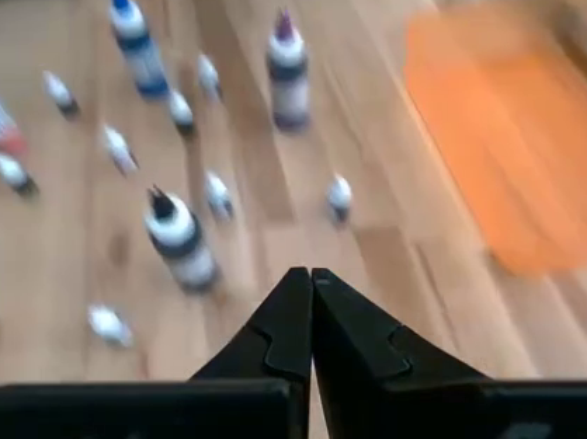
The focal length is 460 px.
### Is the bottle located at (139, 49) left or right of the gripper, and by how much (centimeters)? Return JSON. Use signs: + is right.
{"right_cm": -13.5}

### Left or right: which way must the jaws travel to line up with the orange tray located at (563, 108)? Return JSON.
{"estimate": "right"}

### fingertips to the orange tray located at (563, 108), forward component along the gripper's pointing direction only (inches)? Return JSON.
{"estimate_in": 13.3}

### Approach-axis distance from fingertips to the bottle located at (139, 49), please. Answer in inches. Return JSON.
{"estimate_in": 14.4}

